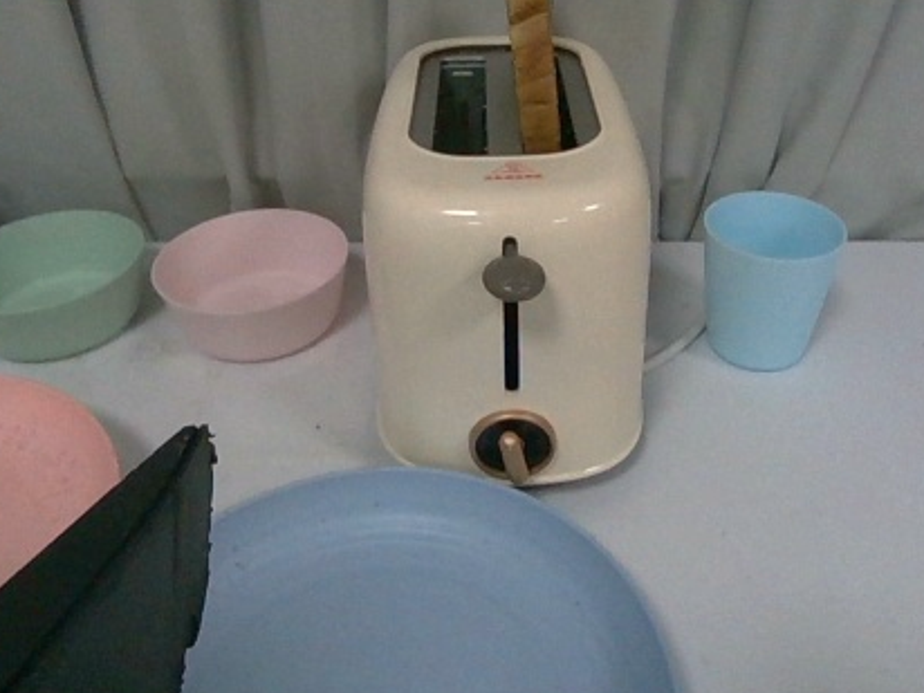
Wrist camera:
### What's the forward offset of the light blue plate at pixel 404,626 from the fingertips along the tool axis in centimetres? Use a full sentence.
The fingertips would come level with the light blue plate at pixel 404,626 after a forward move of 16 centimeters.

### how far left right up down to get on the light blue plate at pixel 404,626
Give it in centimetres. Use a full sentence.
Centering the claw on the light blue plate at pixel 404,626 means moving it 4 centimeters left and 25 centimeters down.

